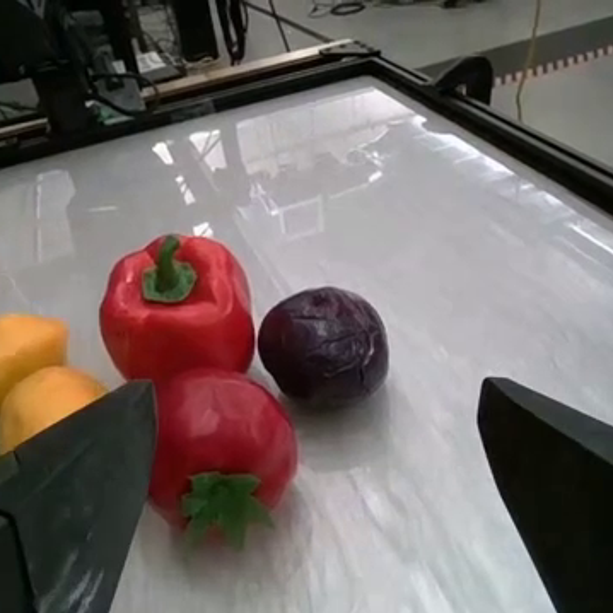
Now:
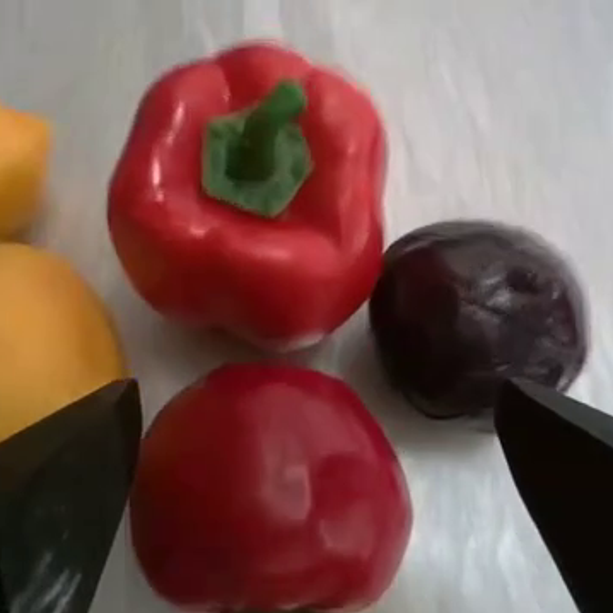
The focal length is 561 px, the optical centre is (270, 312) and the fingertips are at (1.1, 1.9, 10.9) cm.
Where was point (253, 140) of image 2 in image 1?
[160, 269]
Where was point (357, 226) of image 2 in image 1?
[226, 296]
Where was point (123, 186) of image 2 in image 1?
[106, 310]
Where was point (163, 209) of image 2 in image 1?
[126, 311]
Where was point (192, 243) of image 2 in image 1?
[142, 322]
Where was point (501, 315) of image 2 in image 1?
[312, 318]
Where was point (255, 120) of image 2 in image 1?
[160, 259]
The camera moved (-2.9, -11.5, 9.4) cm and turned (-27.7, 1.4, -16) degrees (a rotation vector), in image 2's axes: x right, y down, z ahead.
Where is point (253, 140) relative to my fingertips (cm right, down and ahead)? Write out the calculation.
In image 1: (160, 269)
Lens distortion: small
Without the rotation = (160, 269) rotated by (27.7, -1.4, 16) degrees = (186, -77)
Shift in y = -77 - 140 = -217 px
Pixels from centre = -77 - 312 = -389 px
Depth = (focal length · move down - pixels from centre · move ahead) / shift = (561 · (-11.5) - (-389) · 9.4) / (-217) = (-6451.5 - (-3656.6)) / (-217) = -2794.9 / (-217) = 12.9 cm
Right of the camera = (x - centre x) · depth / focal length = (253 - 270) · 12.9 / 561 = -0.4 cm
Down from the camera = (y - centre y) · depth / focal length = (140 - 312) · 12.9 / 561 = -4.0 cm
From the fingertips = (right, down, depth) - fingertips = (-0.4, -4.0, 12.9) - (1.1, 1.9, 10.9) = (-1.5, -5.9, 2.0) cm
Between the fingers? no
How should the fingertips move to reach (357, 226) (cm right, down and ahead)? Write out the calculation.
In image 1: (226, 296)
Lens distortion: small
Without the rotation = (226, 296) rotated by (27.7, -1.4, 16) degrees = (254, -16)
Shift in y = -16 - 226 = -242 px
Pixels from centre = -16 - 312 = -328 px
Depth = (focal length · move down - pixels from centre · move ahead) / shift = (561 · (-11.5) - (-328) · 9.4) / (-242) = (-6451.5 - (-3083.2)) / (-242) = -3368.3 / (-242) = 13.9 cm
Right of the camera = (x - centre x) · depth / focal length = (357 - 270) · 13.9 / 561 = 2.2 cm
Down from the camera = (y - centre y) · depth / focal length = (226 - 312) · 13.9 / 561 = -2.1 cm
From the fingertips = (right, down, depth) - fingertips = (2.2, -2.1, 13.9) - (1.1, 1.9, 10.9) = (1.1, -4.0, 3.0) cm
Between the fingers? no
